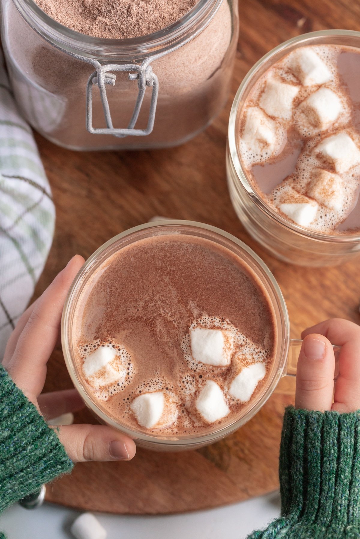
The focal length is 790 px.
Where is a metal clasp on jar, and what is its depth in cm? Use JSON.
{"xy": [111, 80], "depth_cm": 33.3}
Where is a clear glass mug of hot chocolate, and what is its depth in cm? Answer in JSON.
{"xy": [176, 334], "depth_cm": 36.1}
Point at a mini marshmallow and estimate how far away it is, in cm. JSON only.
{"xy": [154, 410], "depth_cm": 34.8}
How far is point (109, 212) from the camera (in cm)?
41.9
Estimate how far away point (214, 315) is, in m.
0.36
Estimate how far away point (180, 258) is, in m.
0.37
